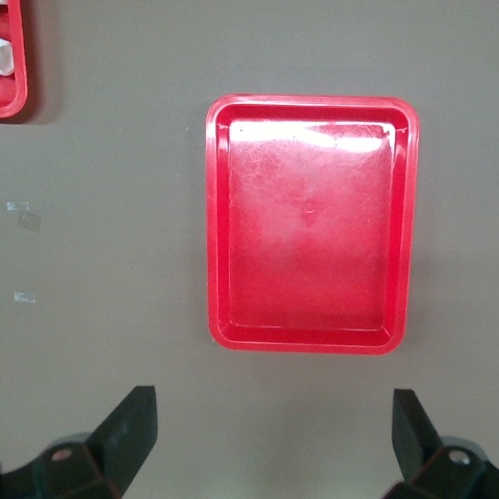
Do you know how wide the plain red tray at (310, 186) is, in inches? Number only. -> 10
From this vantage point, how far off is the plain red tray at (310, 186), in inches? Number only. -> 21
